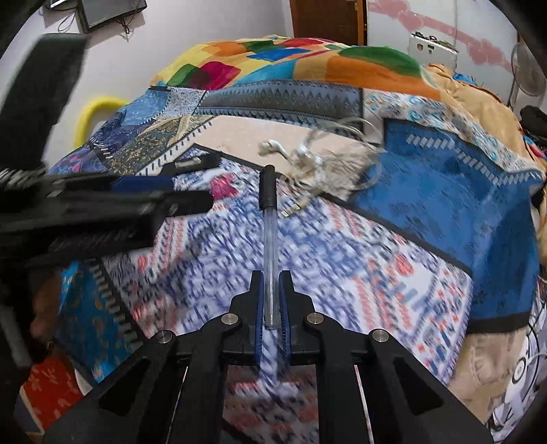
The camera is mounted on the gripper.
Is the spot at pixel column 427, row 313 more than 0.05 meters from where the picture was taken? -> yep
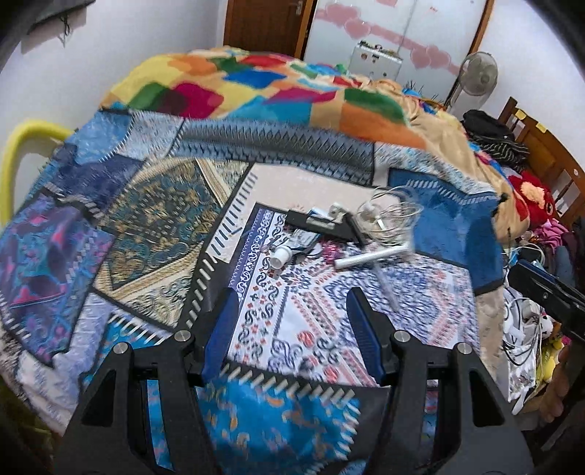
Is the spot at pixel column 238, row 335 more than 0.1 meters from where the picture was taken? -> yep
